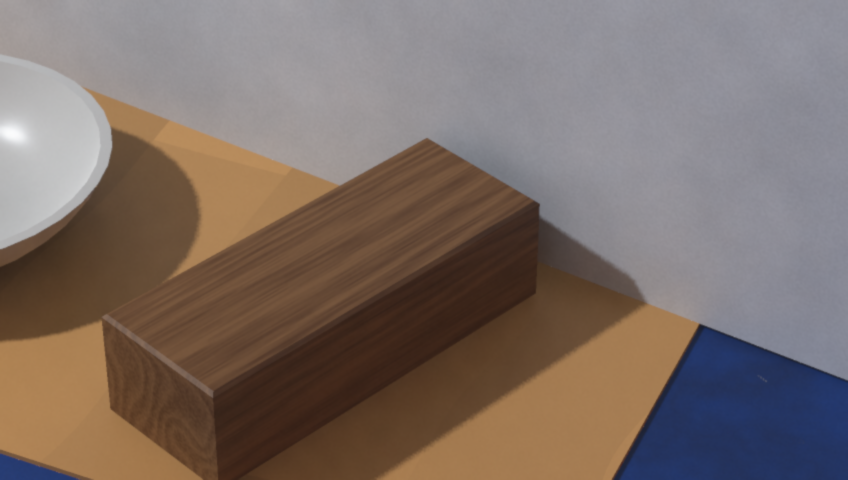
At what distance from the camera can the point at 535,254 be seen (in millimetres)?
592

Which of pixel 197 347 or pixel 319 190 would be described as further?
pixel 319 190

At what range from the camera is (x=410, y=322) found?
56.6cm

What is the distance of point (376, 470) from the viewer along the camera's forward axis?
54.9cm

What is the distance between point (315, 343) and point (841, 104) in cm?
13.0

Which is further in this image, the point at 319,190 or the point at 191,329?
the point at 319,190

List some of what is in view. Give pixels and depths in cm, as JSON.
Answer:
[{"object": "block", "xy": [320, 310], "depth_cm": 54.8}]

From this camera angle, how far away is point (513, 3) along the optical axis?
1.876 ft

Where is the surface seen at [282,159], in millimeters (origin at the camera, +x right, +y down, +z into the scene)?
(-38, -22, 646)

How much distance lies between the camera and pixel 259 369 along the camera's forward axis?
53.2 cm

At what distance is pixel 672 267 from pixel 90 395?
0.14m

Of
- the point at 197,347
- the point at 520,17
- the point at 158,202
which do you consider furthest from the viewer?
the point at 158,202

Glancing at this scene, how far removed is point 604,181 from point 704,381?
55 mm

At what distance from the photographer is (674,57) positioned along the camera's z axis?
553 mm

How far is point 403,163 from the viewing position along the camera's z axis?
59.5cm

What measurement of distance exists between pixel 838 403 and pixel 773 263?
3.7cm

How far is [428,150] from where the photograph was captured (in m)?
0.60

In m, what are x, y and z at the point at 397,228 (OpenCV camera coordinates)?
(-0.006, -0.003, 0.573)
